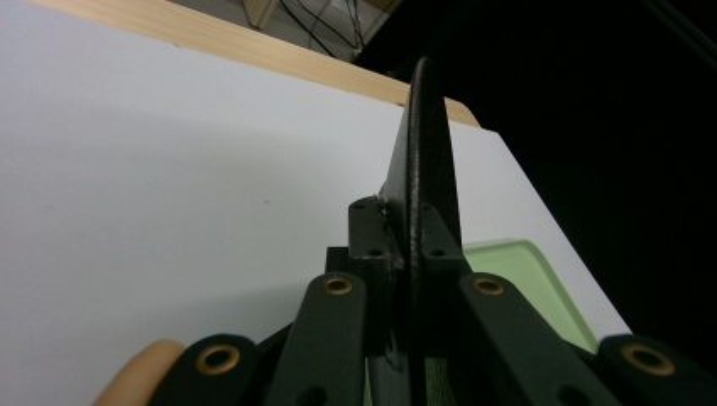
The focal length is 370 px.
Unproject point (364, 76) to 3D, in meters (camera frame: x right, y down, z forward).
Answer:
(0.011, -0.186, 0.542)

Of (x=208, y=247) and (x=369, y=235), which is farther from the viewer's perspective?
(x=208, y=247)

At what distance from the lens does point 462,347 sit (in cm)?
6.9

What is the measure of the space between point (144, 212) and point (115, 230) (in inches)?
0.77

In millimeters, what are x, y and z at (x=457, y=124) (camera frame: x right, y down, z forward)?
(169, -131, 615)

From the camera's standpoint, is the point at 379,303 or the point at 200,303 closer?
the point at 379,303

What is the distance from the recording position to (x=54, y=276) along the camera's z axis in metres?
0.17

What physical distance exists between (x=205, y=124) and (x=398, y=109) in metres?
0.29

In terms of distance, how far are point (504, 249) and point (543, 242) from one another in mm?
144

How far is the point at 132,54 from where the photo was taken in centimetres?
27.4

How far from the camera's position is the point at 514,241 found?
18.49 inches

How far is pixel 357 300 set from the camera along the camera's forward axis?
2.67 inches

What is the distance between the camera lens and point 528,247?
495 mm

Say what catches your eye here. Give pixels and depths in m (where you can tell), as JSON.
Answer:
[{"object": "green tray", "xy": [526, 279], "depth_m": 0.452}, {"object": "black plate", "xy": [421, 170]}]

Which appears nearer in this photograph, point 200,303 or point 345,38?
point 200,303

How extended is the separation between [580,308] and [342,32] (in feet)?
5.47

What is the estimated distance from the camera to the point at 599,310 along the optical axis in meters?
0.55

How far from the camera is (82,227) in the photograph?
19.1 cm
